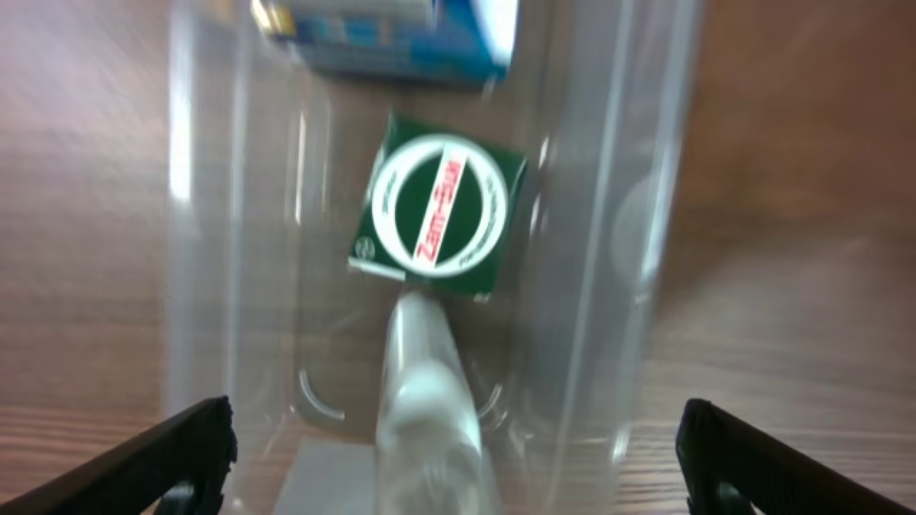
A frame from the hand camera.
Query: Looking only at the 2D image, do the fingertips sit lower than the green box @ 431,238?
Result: yes
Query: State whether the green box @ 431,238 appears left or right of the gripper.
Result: left
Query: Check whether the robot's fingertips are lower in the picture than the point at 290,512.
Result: no
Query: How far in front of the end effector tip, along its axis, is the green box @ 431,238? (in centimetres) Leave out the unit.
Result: 10.8
